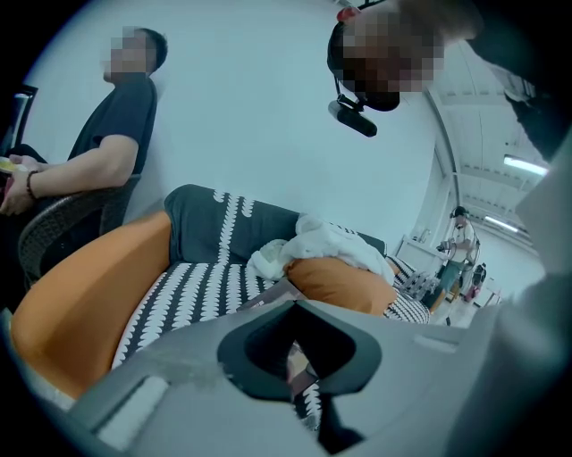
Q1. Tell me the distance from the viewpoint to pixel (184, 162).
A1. 43.3 cm.

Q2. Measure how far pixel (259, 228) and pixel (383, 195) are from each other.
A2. ~95.7 cm

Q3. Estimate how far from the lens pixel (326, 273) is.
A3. That's 42.6 cm.

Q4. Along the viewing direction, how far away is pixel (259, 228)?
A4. About 55.7 cm.

